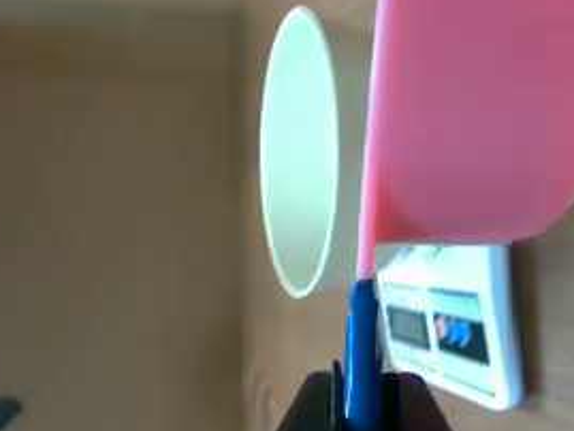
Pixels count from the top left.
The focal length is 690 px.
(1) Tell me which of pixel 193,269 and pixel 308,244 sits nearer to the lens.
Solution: pixel 308,244
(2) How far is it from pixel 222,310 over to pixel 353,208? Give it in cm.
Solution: 86.0
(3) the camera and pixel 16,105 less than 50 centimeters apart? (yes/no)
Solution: no
